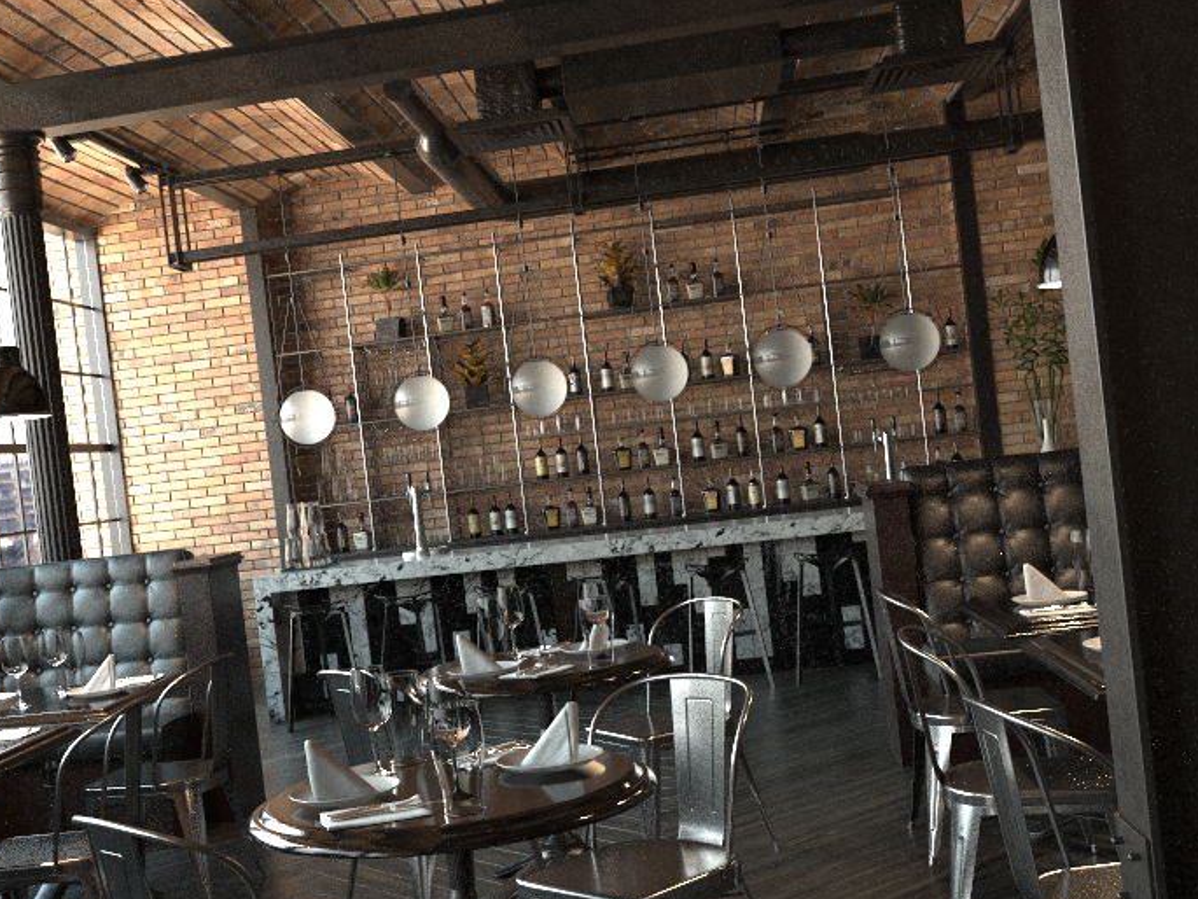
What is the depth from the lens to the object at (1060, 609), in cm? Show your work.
Edge pixels: (1018, 613), (1094, 607)
Real size across the view ≈ 23.9 cm
Apparent size = √((1094 - 1018)² + (613 - 607)²) = 76 px
Focal length ≈ 1550 px
Distance = focal length · real size / apparent size = 1550 · 23.9 / 76 = 487.4 cm
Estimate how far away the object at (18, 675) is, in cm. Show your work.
Edge pixels: (16, 634), (22, 708)
Real size across the view ≈ 26.3 cm
Apparent size = √((22 - 16)² + (708 - 634)²) = 74 px
Distance = focal length · real size / apparent size = 1550 · 26.3 / 74 = 550.9 cm
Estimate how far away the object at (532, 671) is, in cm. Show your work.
Edge pixels: (500, 679), (574, 663)
Real size across the view ≈ 23.5 cm
Apparent size = √((574 - 500)² + (679 - 663)²) = 76 px
Distance = focal length · real size / apparent size = 1550 · 23.5 / 76 = 479.3 cm
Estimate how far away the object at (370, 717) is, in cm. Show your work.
Edge pixels: (370, 669), (373, 754)
Real size across the view ≈ 18.7 cm
Apparent size = √((373 - 370)² + (754 - 669)²) = 85 px
Distance = focal length · real size / apparent size = 1550 · 18.7 / 85 = 341.0 cm
